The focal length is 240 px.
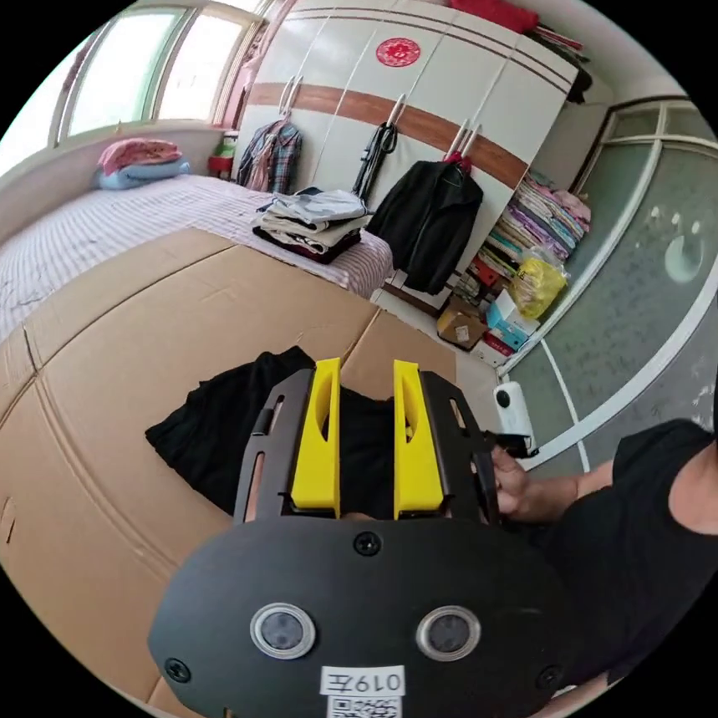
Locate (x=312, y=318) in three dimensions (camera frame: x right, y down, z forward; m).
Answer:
(-0.127, -0.109, 0.626)

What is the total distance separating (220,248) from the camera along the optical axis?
2.448 ft

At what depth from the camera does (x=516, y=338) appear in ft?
6.710

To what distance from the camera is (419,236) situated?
6.210ft

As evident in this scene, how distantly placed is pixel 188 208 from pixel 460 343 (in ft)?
8.339

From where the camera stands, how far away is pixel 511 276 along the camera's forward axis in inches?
82.02

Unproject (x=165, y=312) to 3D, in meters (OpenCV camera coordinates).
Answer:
(-0.489, -0.119, 0.472)

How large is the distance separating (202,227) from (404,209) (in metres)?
1.638

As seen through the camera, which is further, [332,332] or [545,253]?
[545,253]

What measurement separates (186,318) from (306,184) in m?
2.331

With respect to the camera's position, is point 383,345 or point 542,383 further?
point 542,383

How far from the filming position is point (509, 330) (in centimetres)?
201.7

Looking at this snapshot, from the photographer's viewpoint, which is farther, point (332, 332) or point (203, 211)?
point (203, 211)

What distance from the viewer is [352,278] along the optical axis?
0.950 meters

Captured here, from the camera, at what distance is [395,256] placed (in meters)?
2.052

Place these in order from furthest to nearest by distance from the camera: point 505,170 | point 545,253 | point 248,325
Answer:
point 545,253 > point 505,170 > point 248,325

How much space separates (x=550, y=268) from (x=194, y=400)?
2.467m

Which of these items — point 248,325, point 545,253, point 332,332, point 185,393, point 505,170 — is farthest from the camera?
point 545,253

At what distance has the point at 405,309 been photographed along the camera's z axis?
2439 mm

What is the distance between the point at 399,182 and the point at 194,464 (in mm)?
2309

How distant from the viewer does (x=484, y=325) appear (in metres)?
2.141

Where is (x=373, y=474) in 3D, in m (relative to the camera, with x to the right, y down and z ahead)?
(0.023, 0.186, 0.354)

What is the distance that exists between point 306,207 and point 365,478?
938 mm
